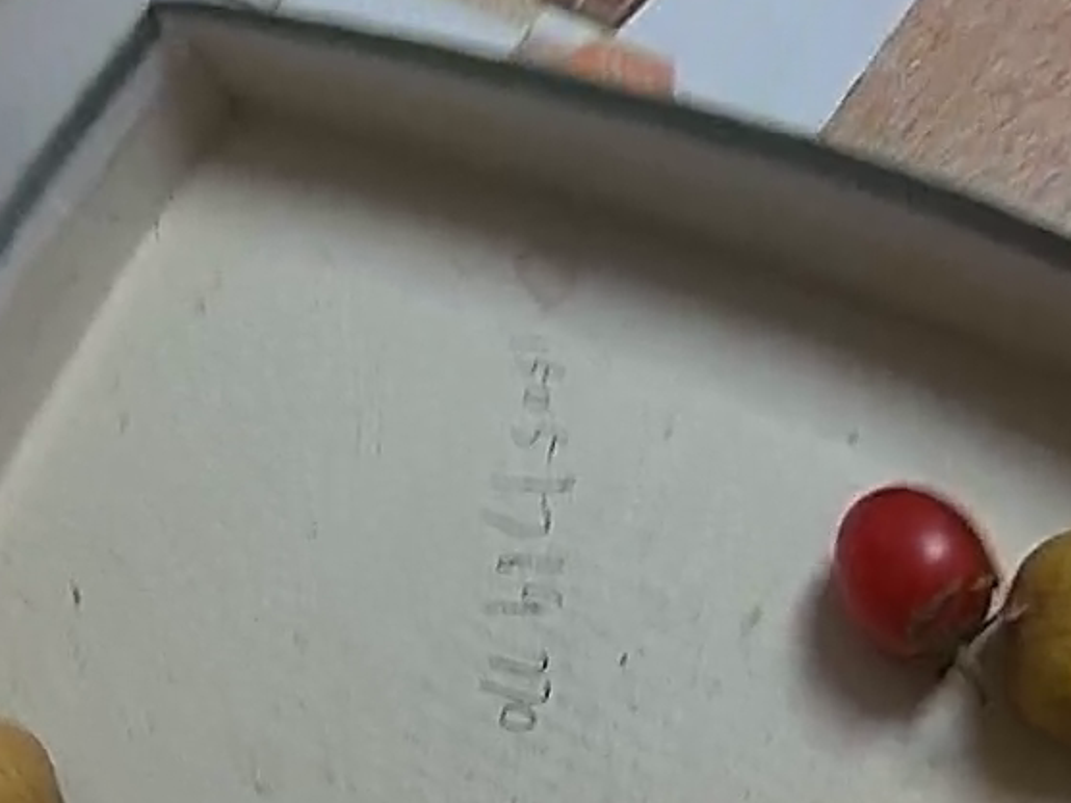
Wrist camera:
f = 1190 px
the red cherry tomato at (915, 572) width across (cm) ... 2.3
